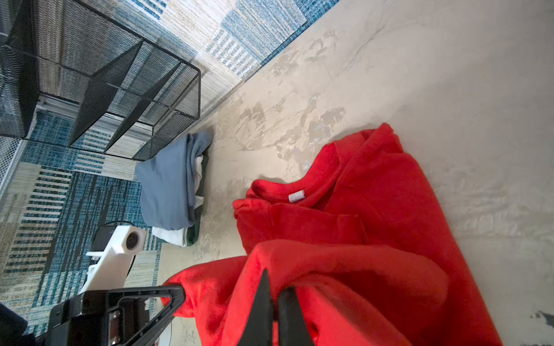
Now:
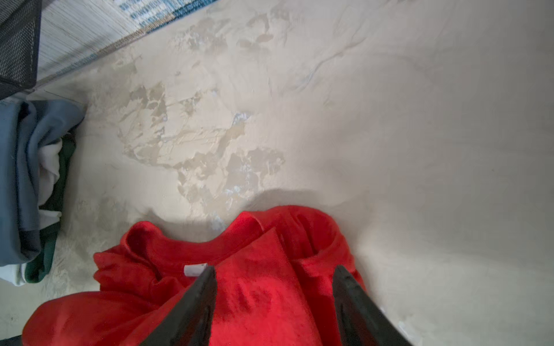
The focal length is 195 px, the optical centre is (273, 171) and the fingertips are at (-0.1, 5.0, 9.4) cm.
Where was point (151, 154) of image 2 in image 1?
[257, 143]
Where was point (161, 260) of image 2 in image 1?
[272, 196]
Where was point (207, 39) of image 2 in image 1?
[285, 67]
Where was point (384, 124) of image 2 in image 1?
[409, 64]
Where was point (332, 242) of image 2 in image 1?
[380, 130]
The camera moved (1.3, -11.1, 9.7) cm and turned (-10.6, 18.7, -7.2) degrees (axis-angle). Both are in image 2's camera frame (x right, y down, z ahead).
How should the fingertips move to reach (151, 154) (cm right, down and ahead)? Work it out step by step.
Match in image 1: (257, 143)
Lens distortion: small
With the camera's turn undone = (257, 143) rotated by (10.6, -18.7, 7.2) degrees = (193, 94)
Disparity in y = 94 - 154 = -60 px
Pixels from centre = 94 - 171 = -77 px
Depth = (focal length * move down - pixels from centre * move ahead) / disparity = (195 * (-11.1) - (-77) * 9.7) / (-60) = (-2164.5 - (-746.9)) / (-60) = -1417.6 / (-60) = 23.6 cm
Right of the camera = (x - centre x) * depth / focal length = (151 - 273) * 23.6 / 195 = -14.8 cm
Down from the camera = (y - centre y) * depth / focal length = (154 - 171) * 23.6 / 195 = -2.1 cm
From the fingertips = (right, down, depth) - fingertips = (-14.8, -2.1, 23.6) - (-0.1, 5.0, 9.4) = (-14.7, -7.1, 14.2) cm
Would closing now pinch that exact spot? no
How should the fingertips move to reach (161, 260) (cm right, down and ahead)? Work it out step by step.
Match in image 1: (272, 196)
Lens distortion: small
With the camera's turn undone = (272, 196) rotated by (10.6, -18.7, 7.2) degrees = (205, 155)
Disparity in y = 155 - 260 = -105 px
Pixels from centre = 155 - 171 = -16 px
Depth = (focal length * move down - pixels from centre * move ahead) / disparity = (195 * (-11.1) - (-16) * 9.7) / (-105) = (-2164.5 - (-155.2)) / (-105) = -2009.3 / (-105) = 19.1 cm
Right of the camera ~ -11.0 cm
Down from the camera ~ 8.1 cm
From the fingertips = (right, down, depth) - fingertips = (-11.0, 8.1, 19.1) - (-0.1, 5.0, 9.4) = (-10.9, 3.1, 9.7) cm
Would closing now pinch that exact spot? no
